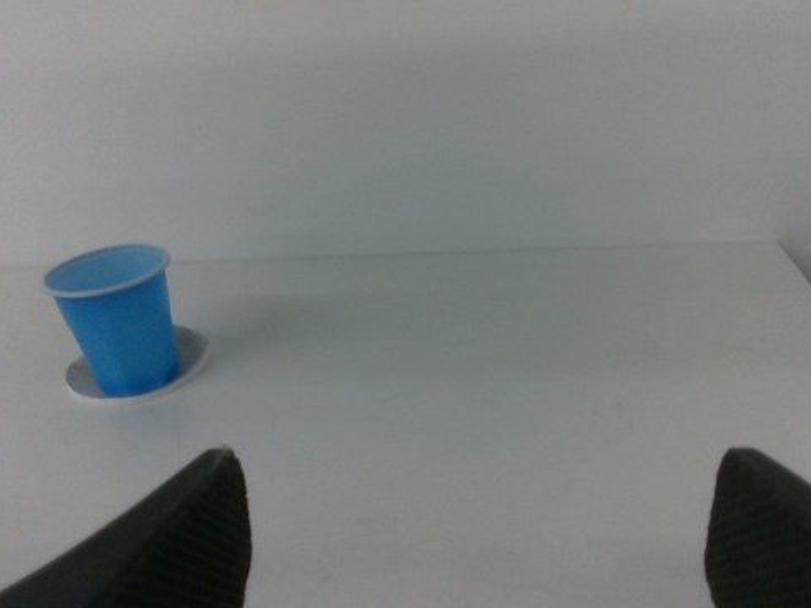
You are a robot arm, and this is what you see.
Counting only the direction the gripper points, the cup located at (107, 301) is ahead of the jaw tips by 31.0cm.
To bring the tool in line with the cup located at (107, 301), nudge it left.
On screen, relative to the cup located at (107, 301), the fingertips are lower.
